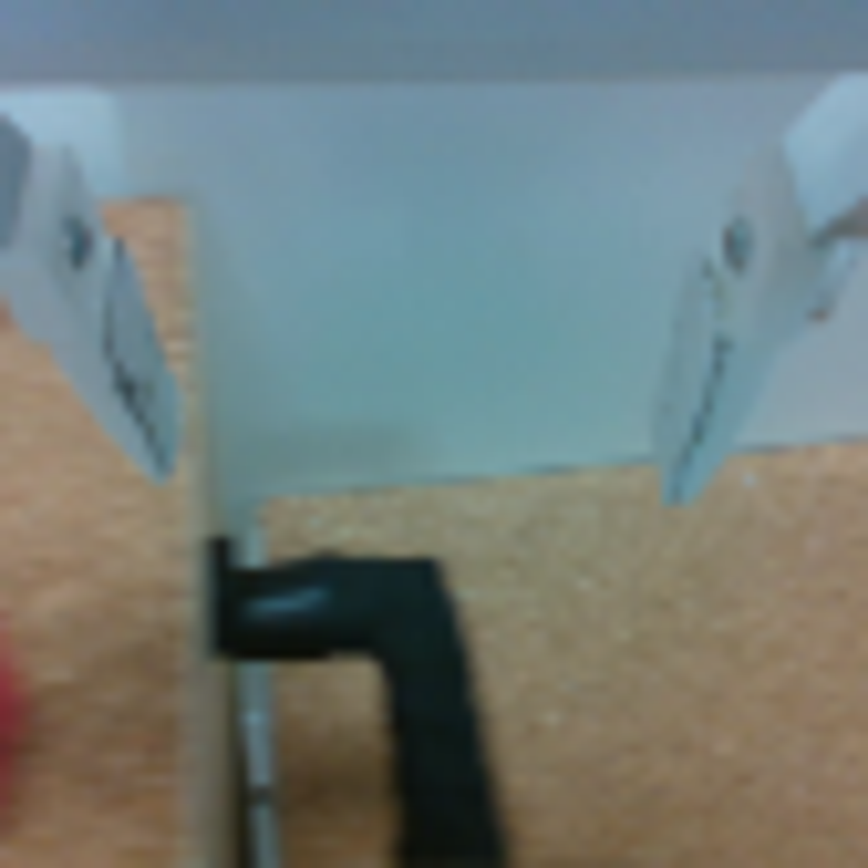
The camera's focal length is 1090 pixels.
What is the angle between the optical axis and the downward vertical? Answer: 42°
